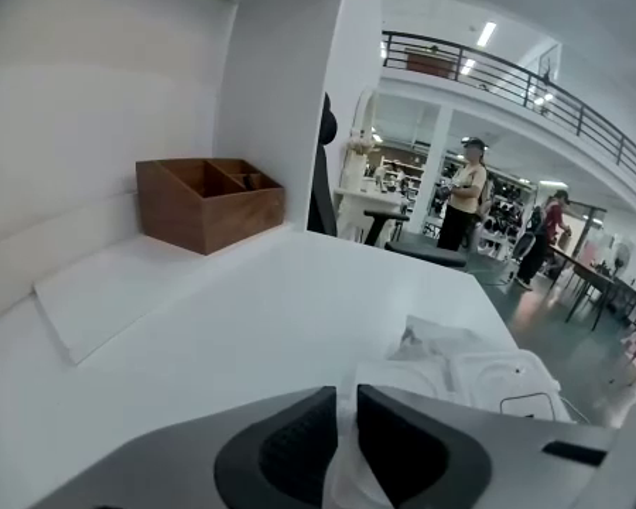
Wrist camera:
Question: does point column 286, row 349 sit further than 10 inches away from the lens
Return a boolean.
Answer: false

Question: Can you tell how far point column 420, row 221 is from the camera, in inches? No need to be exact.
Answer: The camera is 140 inches from point column 420, row 221.

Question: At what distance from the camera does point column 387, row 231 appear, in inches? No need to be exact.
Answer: I'd estimate 55 inches.

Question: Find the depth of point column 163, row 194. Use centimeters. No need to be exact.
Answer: The depth is 26 centimeters.

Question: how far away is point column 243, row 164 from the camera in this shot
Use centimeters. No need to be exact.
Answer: The depth is 42 centimeters.

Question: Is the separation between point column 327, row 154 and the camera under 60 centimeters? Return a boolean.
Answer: false

